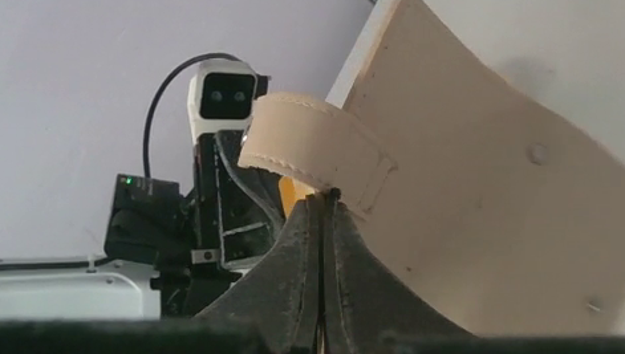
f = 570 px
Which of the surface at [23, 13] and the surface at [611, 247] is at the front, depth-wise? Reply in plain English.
Measured from the camera, the closer of the surface at [23, 13] and the surface at [611, 247] is the surface at [611, 247].

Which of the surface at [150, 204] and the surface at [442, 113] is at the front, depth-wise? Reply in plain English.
Measured from the camera, the closer of the surface at [150, 204] and the surface at [442, 113] is the surface at [442, 113].

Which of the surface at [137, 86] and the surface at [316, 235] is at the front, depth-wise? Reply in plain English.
Measured from the camera, the closer of the surface at [137, 86] and the surface at [316, 235] is the surface at [316, 235].

